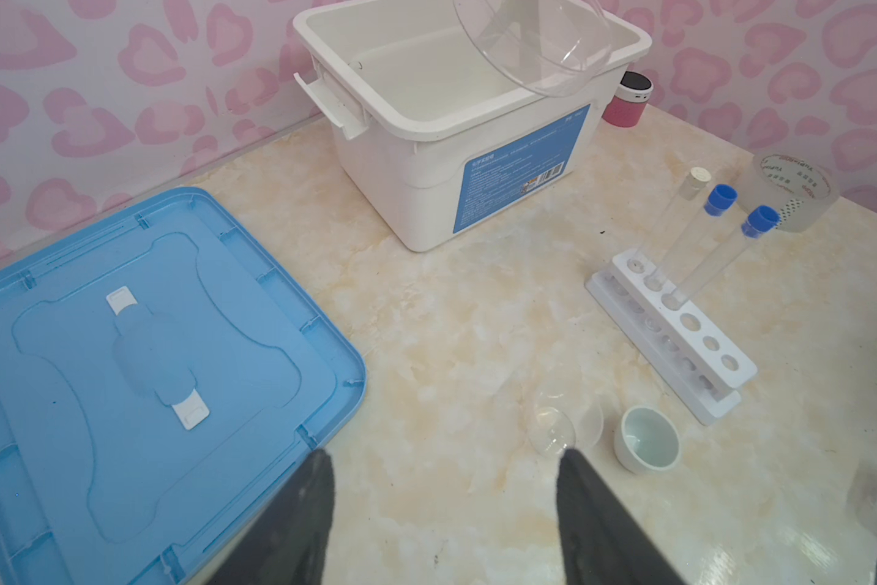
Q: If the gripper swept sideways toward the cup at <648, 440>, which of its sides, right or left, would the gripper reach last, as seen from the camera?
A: Right.
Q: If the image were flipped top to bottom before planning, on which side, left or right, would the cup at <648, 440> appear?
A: Right.
